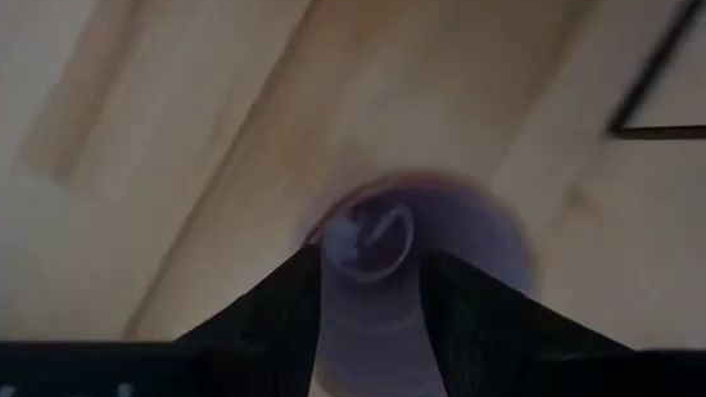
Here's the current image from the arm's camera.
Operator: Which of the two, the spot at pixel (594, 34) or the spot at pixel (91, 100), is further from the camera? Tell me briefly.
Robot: Probably the spot at pixel (594, 34).
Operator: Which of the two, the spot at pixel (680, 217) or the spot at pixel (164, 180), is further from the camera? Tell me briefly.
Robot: Probably the spot at pixel (680, 217).
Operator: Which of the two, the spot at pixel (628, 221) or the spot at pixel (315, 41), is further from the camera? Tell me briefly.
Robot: Probably the spot at pixel (628, 221).
